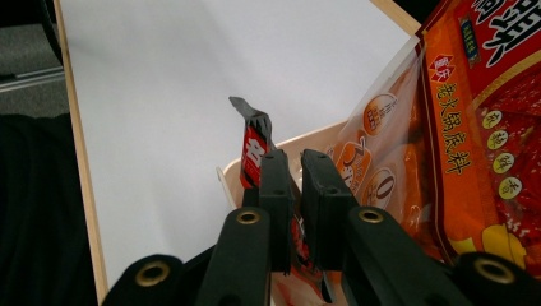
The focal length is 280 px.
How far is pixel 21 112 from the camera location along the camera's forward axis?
1152 millimetres

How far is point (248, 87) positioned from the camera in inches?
14.71

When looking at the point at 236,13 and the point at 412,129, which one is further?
the point at 236,13

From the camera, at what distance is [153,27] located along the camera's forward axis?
427 millimetres

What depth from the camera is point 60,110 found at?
1178 millimetres

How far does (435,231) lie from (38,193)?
0.364m

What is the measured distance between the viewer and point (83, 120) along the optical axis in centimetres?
32.7

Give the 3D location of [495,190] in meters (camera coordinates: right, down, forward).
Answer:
(0.087, 0.015, 0.106)

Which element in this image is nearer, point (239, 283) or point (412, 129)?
point (239, 283)

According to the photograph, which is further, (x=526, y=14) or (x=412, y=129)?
(x=412, y=129)

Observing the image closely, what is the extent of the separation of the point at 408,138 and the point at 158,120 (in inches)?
10.87

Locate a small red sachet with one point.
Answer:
(255, 149)

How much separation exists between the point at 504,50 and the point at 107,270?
0.316 meters

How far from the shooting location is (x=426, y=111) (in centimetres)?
16.0

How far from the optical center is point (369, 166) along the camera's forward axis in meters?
0.199

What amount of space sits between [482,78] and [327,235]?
12.0 cm

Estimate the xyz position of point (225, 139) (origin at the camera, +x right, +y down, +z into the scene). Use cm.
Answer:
(-5.2, -1.6, 32.5)

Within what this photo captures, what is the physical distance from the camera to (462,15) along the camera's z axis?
16.8cm
